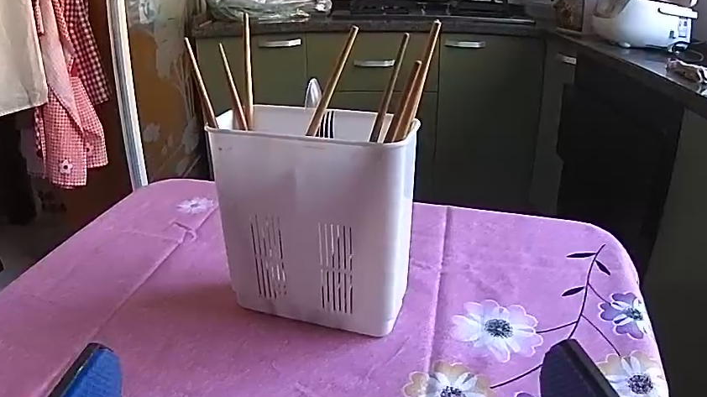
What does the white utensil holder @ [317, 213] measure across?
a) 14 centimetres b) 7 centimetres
a
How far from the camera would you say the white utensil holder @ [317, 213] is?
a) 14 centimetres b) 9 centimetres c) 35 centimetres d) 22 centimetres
c
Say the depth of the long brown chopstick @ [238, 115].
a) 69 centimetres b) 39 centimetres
b
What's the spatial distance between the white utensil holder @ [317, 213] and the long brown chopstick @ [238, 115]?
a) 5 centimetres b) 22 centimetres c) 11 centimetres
c
